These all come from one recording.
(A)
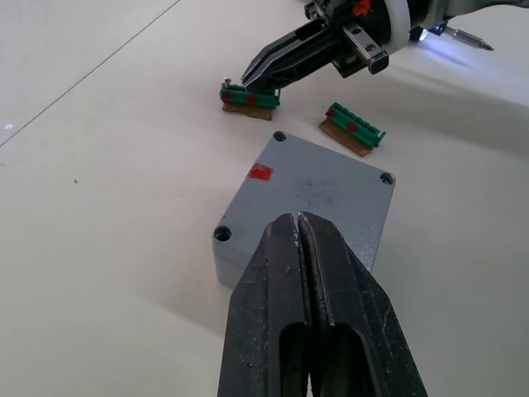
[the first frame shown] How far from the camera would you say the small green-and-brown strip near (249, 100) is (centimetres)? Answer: Close to 23.8cm.
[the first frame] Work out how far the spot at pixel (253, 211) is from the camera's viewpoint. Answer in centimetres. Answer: Depth: 14.9cm.
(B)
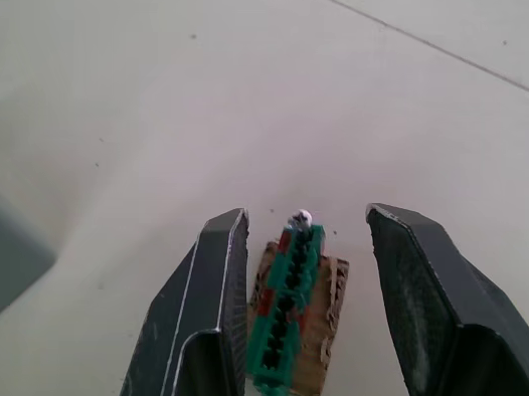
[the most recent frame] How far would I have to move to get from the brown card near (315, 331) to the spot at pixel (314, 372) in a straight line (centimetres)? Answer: They're about 1.1cm apart.
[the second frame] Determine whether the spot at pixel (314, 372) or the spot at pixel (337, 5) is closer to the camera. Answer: The spot at pixel (314, 372), I think.
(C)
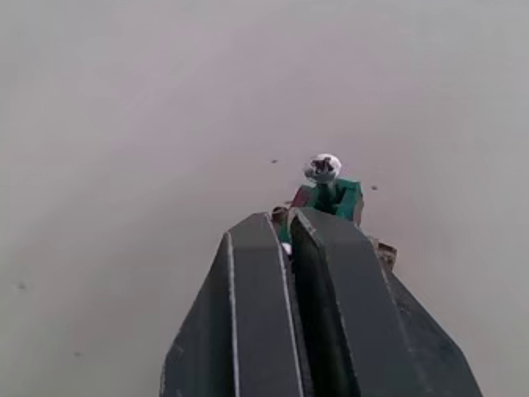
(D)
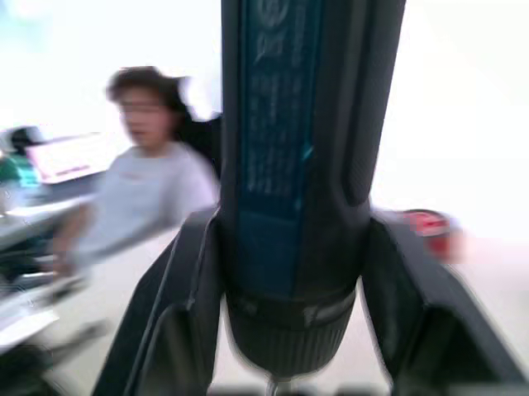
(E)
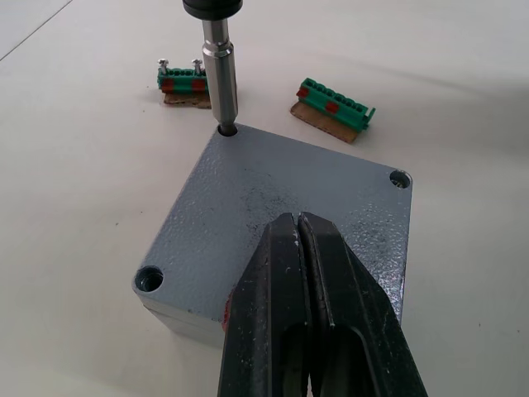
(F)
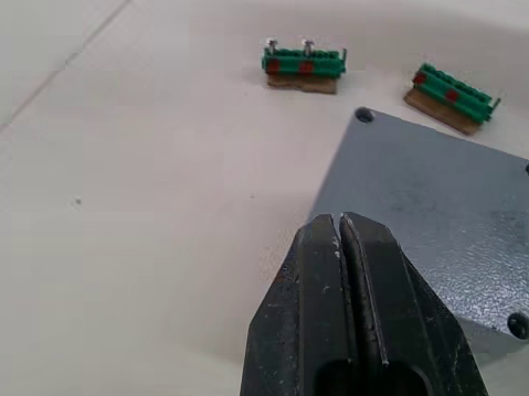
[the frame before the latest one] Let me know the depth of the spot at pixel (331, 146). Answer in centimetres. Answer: 18.8cm or so.
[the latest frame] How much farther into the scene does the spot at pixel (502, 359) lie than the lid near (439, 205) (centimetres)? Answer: Something like 2.1cm.
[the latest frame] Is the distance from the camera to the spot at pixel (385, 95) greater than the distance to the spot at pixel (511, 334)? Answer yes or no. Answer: Yes.
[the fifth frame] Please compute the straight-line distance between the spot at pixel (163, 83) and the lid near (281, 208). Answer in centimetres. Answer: About 12.4cm.
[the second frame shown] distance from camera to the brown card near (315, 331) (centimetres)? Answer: 11.3cm from the camera.
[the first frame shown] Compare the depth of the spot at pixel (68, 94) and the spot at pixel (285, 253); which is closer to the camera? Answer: The spot at pixel (285, 253), it seems.
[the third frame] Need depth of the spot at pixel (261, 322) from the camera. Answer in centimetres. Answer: About 6.6cm.
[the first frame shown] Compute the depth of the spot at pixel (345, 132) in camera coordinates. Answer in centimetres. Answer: Roughly 23.9cm from the viewpoint.
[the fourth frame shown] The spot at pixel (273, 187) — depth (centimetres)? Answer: Approximately 6.7cm.
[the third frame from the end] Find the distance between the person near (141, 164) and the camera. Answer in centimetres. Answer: That's 92.5cm.
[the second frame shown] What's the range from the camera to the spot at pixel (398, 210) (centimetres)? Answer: About 9.3cm from the camera.
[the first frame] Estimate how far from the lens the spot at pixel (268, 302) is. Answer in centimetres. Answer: It's roughly 6.1cm from the lens.
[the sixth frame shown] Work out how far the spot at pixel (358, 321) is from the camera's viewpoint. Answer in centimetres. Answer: It's about 6.3cm away.
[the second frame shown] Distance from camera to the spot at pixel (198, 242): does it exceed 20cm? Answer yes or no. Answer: No.
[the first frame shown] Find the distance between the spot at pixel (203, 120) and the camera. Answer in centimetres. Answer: The spot at pixel (203, 120) sits about 24.1cm away.
